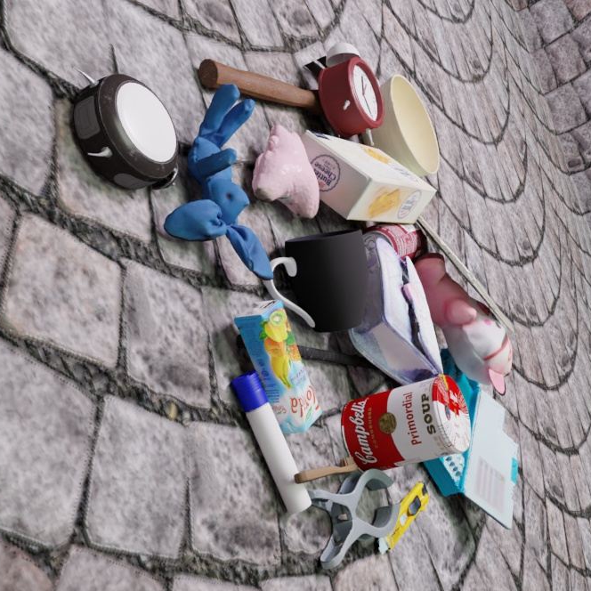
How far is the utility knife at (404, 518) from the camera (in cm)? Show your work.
Opposite edges: (427, 489), (377, 549)
Physical size across the line of sight ≈ 9.0 cm
Size in the image = √((427 - 377)² + (549 - 489)²) = 78 px
Focal length ≈ 820 px
Distance = focal length · physical size / size in the image = 820 · 9.0 / 78 = 94.6 cm
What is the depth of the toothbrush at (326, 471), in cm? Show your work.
Opposite edges: (294, 481), (355, 463)
Physical size across the line of sight ≈ 6.2 cm
Size in the image = √((355 - 294)² + (481 - 463)²) = 64 px
Distance = focal length · physical size / size in the image = 820 · 6.2 / 64 = 79.4 cm
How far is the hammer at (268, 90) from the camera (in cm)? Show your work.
Opposite edges: (197, 71), (320, 101)
Physical size across the line of sight ≈ 15.0 cm
Size in the image = √((320 - 197)² + (101 - 71)²) = 127 px
Distance = focal length · physical size / size in the image = 820 · 15.0 / 127 = 96.9 cm
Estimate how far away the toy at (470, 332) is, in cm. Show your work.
Opposite edges: (414, 262), (510, 373)
Physical size across the line of sight ≈ 20.3 cm
Size in the image = √((510 - 414)² + (373 - 262)²) = 147 px
Distance = focal length · physical size / size in the image = 820 · 20.3 / 147 = 113.2 cm
